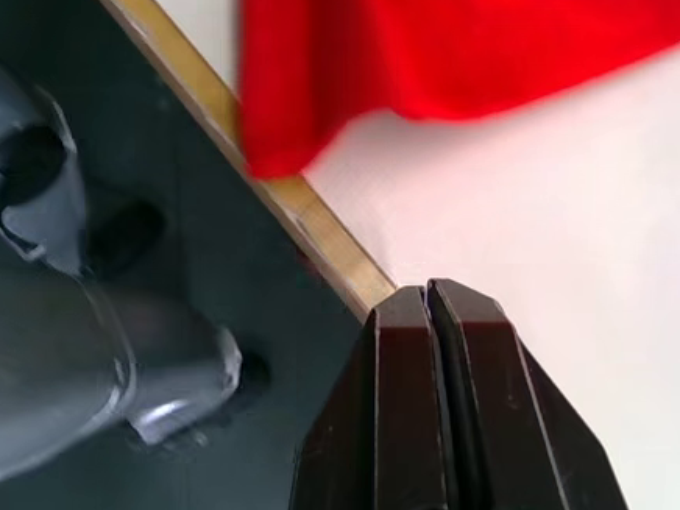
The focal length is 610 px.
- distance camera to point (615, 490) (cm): 5.9
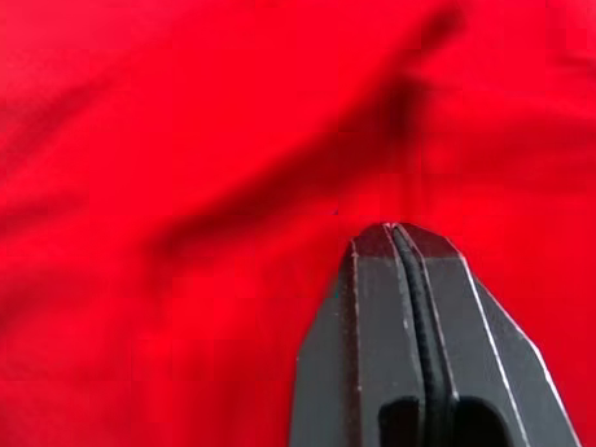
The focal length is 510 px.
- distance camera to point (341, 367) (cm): 6.2
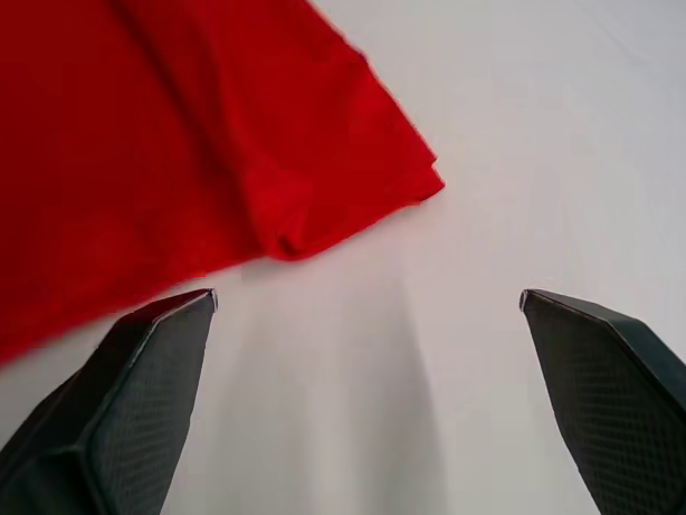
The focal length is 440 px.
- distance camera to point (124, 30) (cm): 16.5
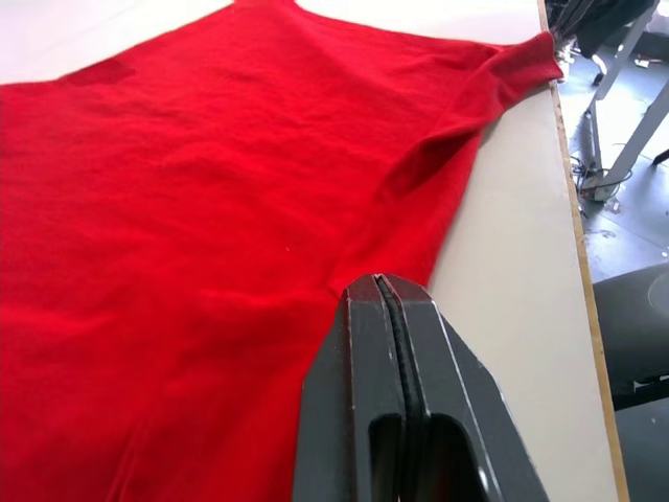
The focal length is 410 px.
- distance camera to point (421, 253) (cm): 17.3
